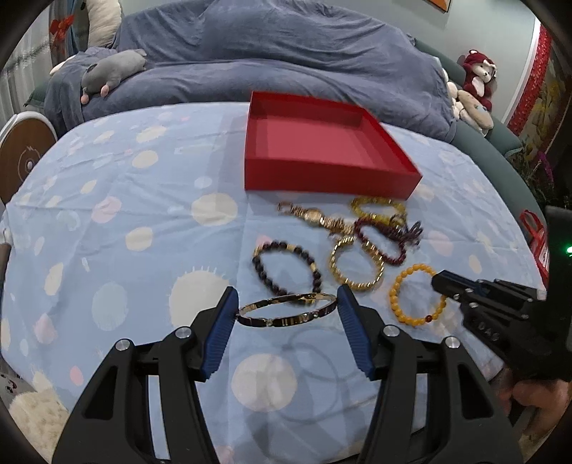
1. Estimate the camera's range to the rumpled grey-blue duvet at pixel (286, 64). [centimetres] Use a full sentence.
The range from the camera to the rumpled grey-blue duvet at pixel (286, 64) is 86.8 centimetres.
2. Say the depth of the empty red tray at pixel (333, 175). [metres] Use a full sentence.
From the viewpoint of this photo, the empty red tray at pixel (333, 175) is 0.251 metres away.
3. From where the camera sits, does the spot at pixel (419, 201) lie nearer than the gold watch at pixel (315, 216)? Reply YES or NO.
NO
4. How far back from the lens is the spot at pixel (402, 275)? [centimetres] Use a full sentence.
The range from the camera to the spot at pixel (402, 275) is 20.8 centimetres.
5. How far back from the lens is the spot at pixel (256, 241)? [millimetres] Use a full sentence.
Looking through the camera, the spot at pixel (256, 241) is about 219 millimetres away.
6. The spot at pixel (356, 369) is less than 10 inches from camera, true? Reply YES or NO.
YES
